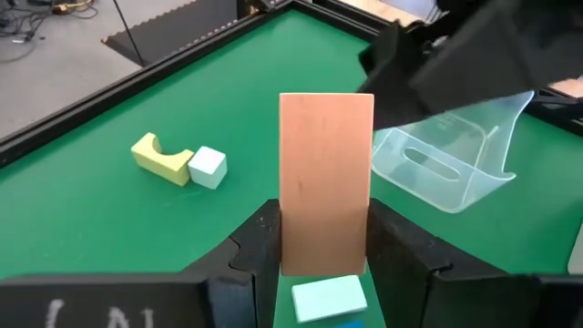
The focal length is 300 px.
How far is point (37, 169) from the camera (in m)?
0.31
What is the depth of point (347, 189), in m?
0.09
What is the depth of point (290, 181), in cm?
9.4
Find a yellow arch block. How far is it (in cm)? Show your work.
Position in the image: (168, 165)
Edge pixels: (134, 144), (187, 169)
Size in the image = √((187 − 134)² + (169 − 144)²) = 59 px
Real size ≈ 6.3 cm
Depth = focal length × real size ÷ size in the image = 300 × 6.3 ÷ 59 = 32.0 cm
